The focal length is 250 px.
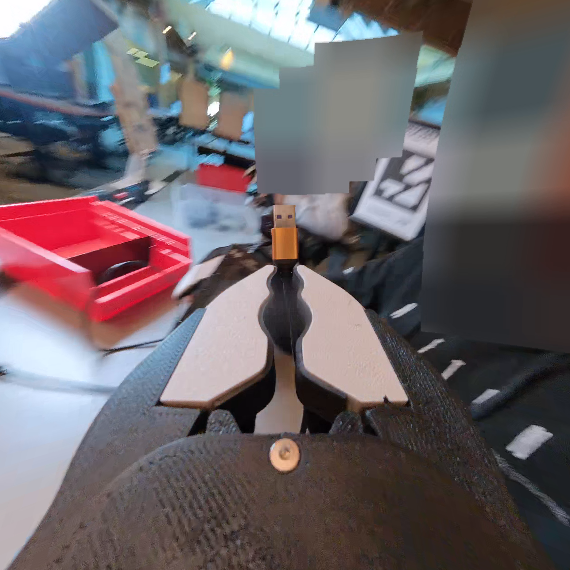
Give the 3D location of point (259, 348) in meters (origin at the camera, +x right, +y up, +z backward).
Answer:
(-0.008, -0.020, -0.079)

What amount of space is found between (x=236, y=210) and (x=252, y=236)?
0.109 m

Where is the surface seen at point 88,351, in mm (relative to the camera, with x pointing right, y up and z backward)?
(-287, -99, -365)

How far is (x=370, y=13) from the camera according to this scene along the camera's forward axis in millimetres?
3608

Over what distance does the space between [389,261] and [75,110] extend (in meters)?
3.443

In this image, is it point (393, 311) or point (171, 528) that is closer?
point (171, 528)

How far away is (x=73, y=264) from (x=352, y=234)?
37.39 inches

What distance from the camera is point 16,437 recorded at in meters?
0.262

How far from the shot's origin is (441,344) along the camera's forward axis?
0.327 m

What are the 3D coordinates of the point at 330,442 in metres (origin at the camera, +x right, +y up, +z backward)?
(0.010, -0.033, -0.051)

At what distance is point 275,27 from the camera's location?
4.221m

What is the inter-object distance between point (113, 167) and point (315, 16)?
149.19 inches

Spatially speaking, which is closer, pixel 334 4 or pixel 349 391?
pixel 349 391

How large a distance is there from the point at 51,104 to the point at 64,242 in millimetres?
2960

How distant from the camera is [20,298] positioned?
417 mm

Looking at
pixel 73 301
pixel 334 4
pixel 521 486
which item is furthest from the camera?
pixel 334 4

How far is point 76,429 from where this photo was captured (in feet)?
0.921

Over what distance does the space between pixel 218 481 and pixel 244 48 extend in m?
6.060

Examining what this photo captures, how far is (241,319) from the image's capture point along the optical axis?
9.0cm

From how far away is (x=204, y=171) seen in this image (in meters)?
1.390

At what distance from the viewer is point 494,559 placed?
0.124 ft

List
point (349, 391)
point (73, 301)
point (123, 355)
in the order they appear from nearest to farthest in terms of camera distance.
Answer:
point (349, 391) → point (123, 355) → point (73, 301)

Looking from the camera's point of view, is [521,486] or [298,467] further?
[521,486]
